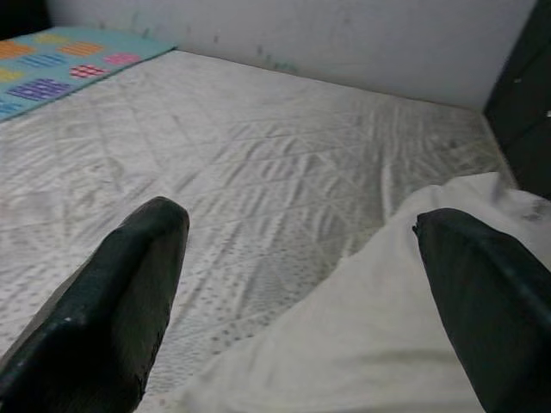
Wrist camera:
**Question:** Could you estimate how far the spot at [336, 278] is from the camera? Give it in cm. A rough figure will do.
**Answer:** 44 cm

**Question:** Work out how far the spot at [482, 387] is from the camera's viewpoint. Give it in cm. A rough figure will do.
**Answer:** 7 cm

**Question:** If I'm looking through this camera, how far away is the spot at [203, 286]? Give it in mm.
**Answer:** 539 mm

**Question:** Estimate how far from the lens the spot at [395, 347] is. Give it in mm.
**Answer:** 321 mm

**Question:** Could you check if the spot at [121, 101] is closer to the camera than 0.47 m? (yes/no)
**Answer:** no

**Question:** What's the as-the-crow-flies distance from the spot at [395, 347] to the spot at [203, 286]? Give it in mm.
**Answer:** 310 mm

